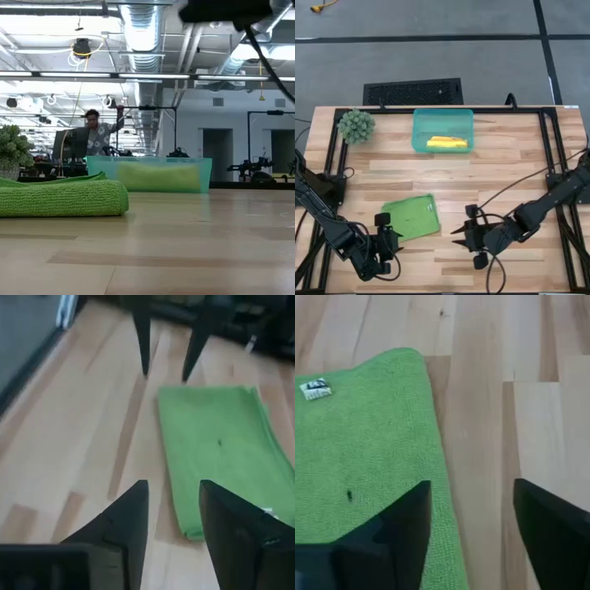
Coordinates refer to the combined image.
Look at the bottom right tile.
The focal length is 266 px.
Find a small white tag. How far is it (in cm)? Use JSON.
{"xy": [315, 389], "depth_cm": 21.3}
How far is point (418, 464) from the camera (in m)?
0.18
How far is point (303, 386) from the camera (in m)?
0.22
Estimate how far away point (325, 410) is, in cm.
21.2
